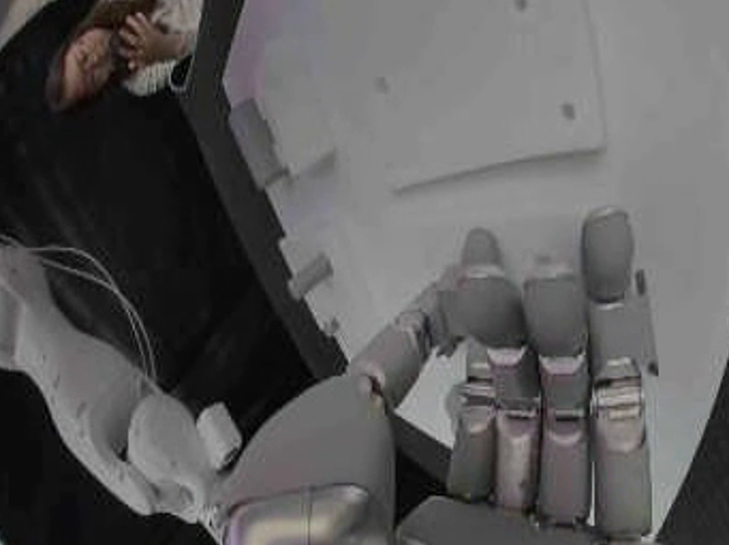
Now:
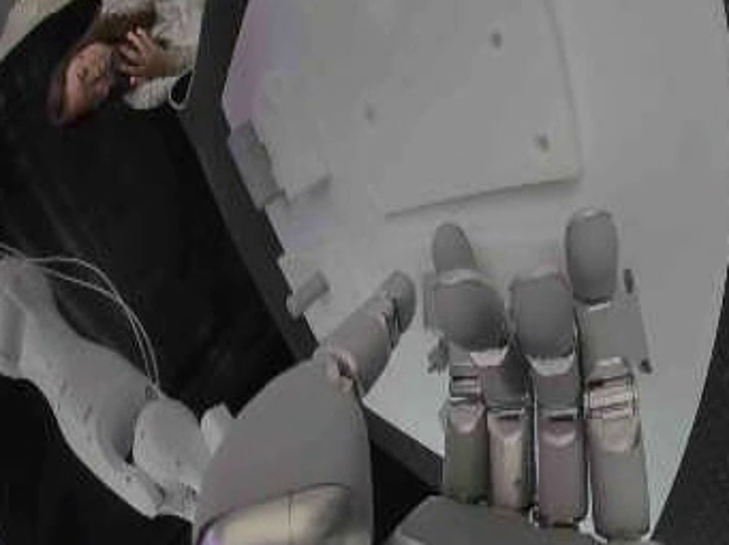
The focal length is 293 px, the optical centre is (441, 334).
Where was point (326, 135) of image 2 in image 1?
[333, 109]
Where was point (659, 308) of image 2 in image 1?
[681, 289]
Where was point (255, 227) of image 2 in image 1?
[255, 209]
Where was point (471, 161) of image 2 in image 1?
[491, 131]
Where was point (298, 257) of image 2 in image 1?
[299, 239]
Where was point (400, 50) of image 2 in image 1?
[417, 16]
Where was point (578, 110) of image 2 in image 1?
[603, 82]
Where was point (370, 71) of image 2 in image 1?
[384, 39]
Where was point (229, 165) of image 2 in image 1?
[230, 148]
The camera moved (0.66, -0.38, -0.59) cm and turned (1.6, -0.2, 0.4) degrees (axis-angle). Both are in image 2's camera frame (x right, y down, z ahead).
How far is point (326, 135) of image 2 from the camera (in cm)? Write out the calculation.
In image 1: (333, 109)
Lens distortion: too large to triangulate
Estimated depth ≈ 15.3 cm
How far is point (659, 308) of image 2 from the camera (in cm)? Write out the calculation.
In image 1: (681, 289)
Lens distortion: too large to triangulate
Estimated depth ≈ 9.2 cm
